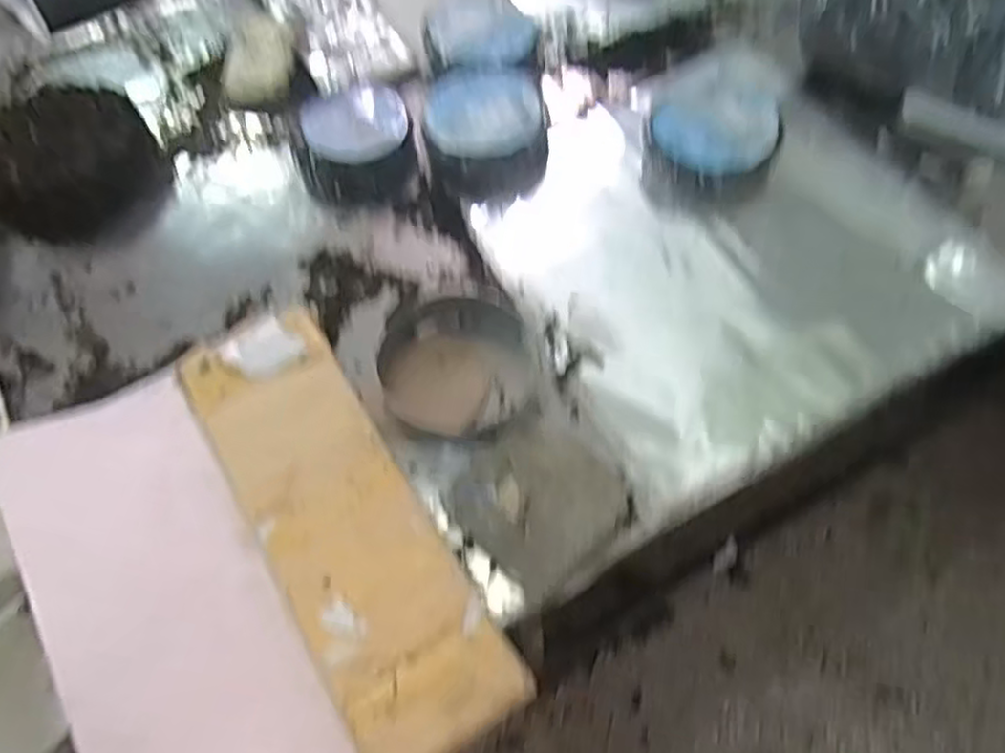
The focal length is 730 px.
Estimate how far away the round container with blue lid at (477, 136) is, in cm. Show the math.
Edge pixels: (481, 70), (481, 203)
Real span ≈ 18.4 cm
Span in the image = 203 − 70 = 133 px
Depth = focal length × real span ÷ span in the image = 730 × 18.4 ÷ 133 = 101.0 cm
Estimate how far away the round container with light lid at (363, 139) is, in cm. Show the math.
Edge pixels: (355, 86), (355, 208)
Real span ≈ 16.7 cm
Span in the image = 208 − 86 = 122 px
Depth = focal length × real span ÷ span in the image = 730 × 16.7 ÷ 122 = 99.9 cm
